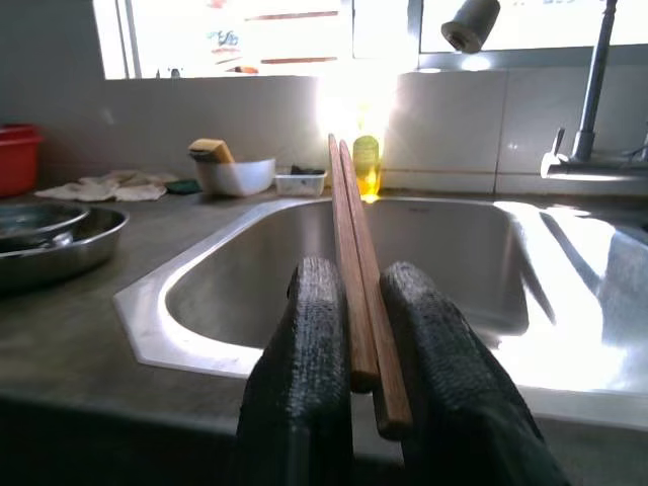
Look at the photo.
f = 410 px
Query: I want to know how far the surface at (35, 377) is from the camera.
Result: ~8.2 in.
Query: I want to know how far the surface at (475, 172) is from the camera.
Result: ~25.9 in.
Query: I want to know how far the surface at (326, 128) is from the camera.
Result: ~27.4 in.
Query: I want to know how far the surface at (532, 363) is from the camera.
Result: ~20.6 in.
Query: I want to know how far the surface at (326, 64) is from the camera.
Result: ~29.9 in.
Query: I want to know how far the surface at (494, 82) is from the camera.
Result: ~24.4 in.
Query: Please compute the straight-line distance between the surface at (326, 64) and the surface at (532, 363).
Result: ~23.4 in.
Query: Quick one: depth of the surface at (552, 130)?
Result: ~24.3 in.
